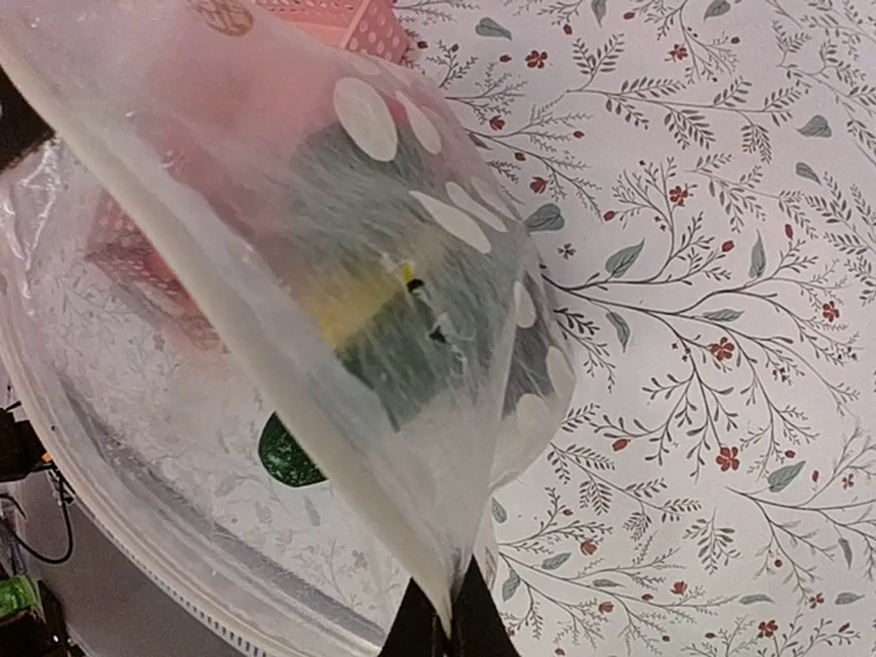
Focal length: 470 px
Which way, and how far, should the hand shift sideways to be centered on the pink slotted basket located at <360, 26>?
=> left by 5.2 cm
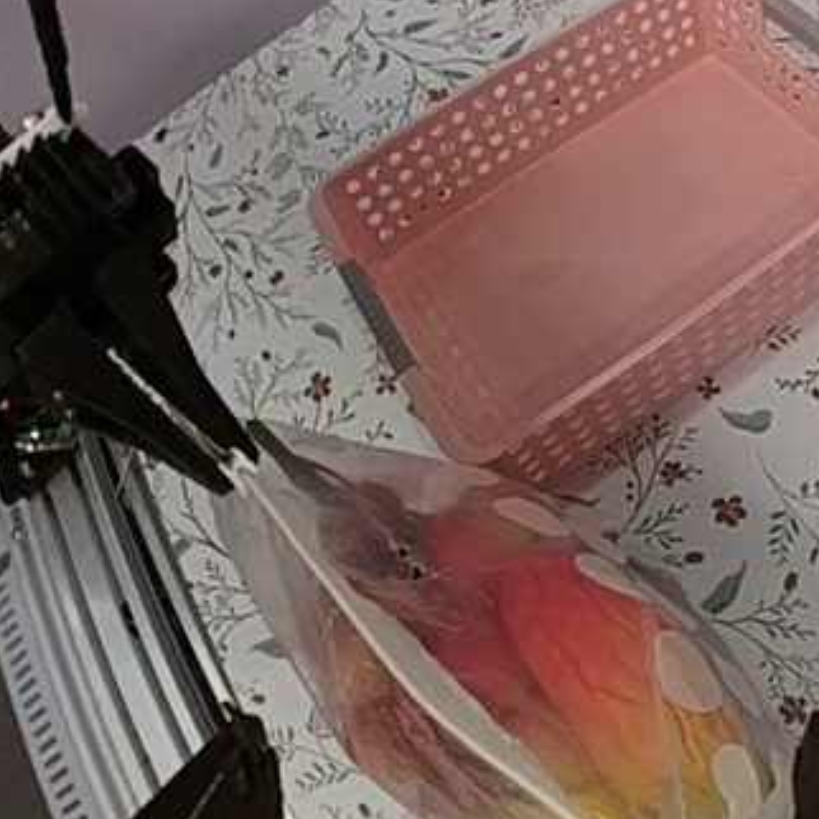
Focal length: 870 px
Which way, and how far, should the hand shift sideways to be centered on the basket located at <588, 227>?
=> right by 4.0 cm
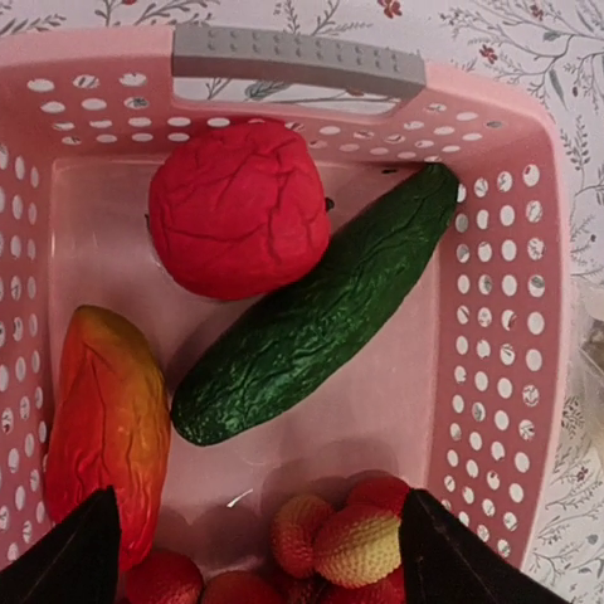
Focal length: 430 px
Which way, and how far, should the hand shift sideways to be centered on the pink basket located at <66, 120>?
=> left by 7.2 cm
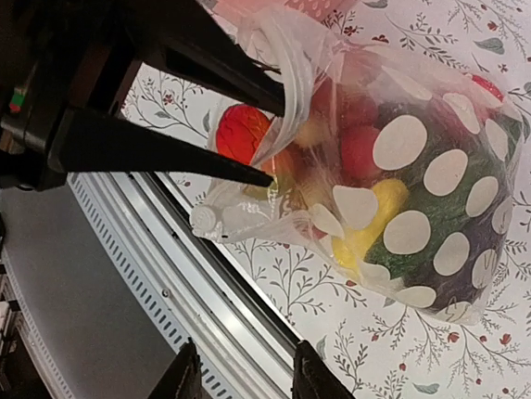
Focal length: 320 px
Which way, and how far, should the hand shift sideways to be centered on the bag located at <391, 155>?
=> right by 7.1 cm
